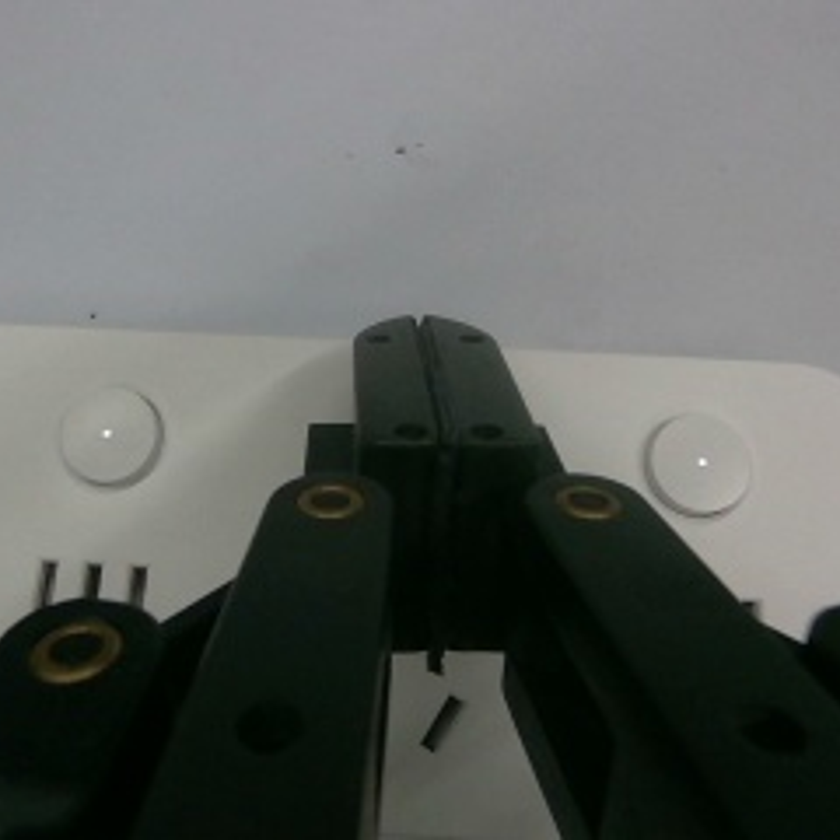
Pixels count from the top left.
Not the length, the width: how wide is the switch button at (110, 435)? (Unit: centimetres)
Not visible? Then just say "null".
Approx. 1.4 cm.
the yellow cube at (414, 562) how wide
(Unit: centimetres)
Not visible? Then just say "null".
null
